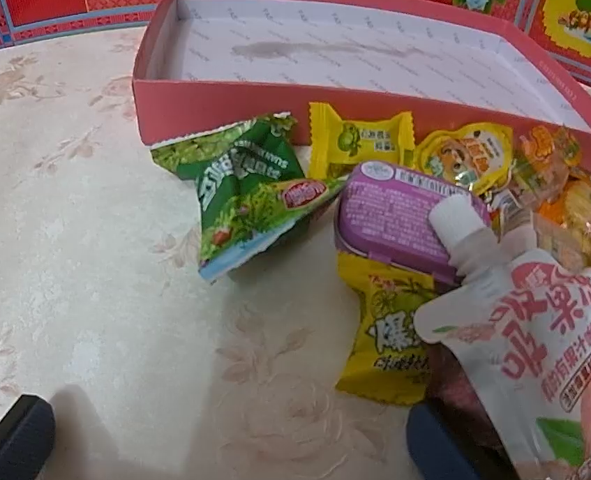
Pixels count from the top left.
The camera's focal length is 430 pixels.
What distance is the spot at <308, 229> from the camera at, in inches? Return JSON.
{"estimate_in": 6.2}
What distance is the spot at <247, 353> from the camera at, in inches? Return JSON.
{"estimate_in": 4.8}
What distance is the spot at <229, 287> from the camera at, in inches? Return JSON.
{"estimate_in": 5.4}
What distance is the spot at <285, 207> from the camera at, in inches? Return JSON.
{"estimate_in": 5.0}
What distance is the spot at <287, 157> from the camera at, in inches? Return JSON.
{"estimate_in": 5.9}
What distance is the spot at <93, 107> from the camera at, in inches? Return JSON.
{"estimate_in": 7.9}
